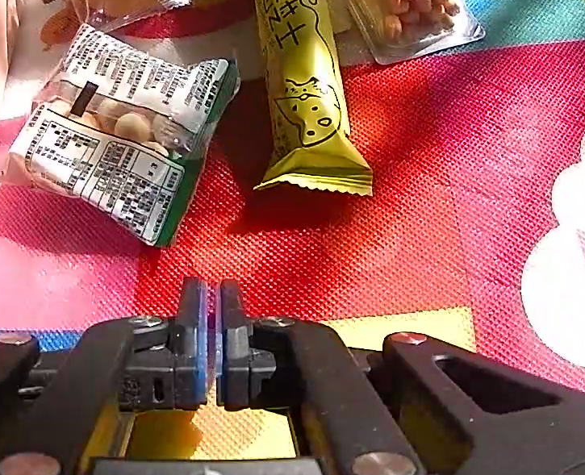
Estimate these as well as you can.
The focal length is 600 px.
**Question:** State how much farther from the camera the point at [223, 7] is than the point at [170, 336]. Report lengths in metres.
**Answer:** 0.133 metres

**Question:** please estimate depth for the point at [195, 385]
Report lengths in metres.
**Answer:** 0.099 metres

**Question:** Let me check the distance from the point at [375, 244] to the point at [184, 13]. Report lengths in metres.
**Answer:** 0.138 metres

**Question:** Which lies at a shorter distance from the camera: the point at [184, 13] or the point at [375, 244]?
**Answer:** the point at [375, 244]

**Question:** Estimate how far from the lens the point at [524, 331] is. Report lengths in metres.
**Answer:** 0.156 metres

